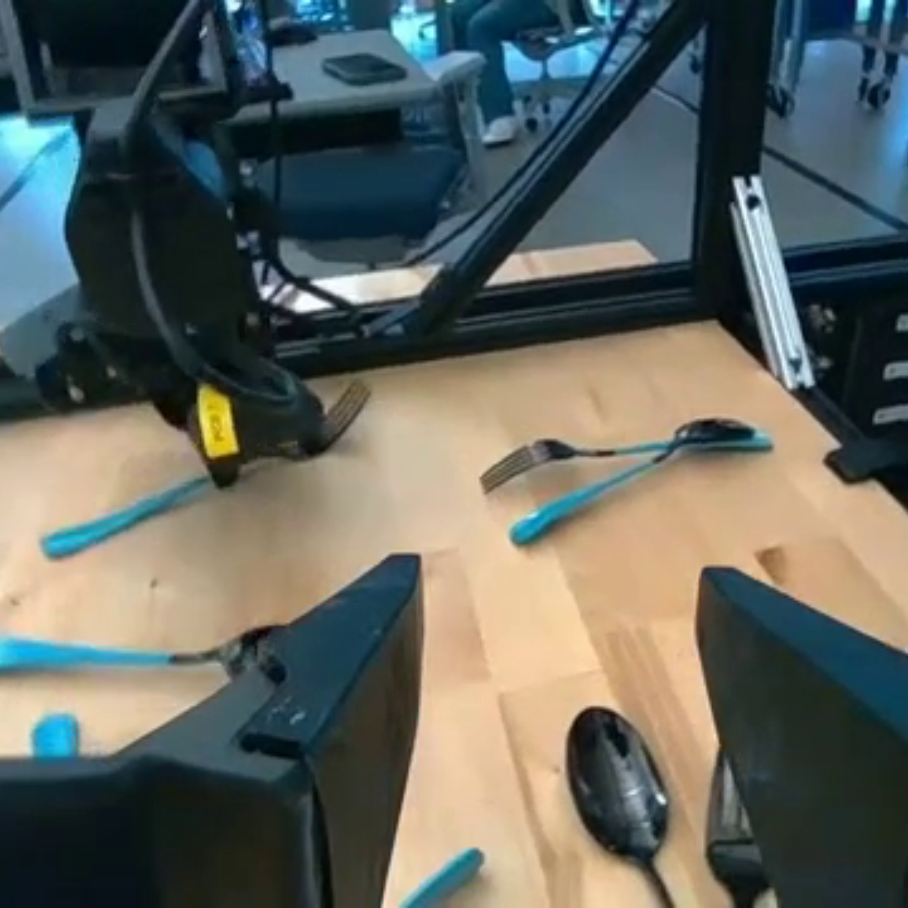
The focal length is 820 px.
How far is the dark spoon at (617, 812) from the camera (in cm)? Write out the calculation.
Real size ≈ 3.0 cm
Opposite edges: (585, 825), (665, 793)
Size in pixels = √((665 − 585)² + (825 − 793)²) = 86 px
Depth = focal length × real size ÷ size in pixels = 820 × 3.0 ÷ 86 = 28.6 cm
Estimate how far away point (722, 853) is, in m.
0.276
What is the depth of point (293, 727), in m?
0.064
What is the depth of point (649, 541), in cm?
41.7
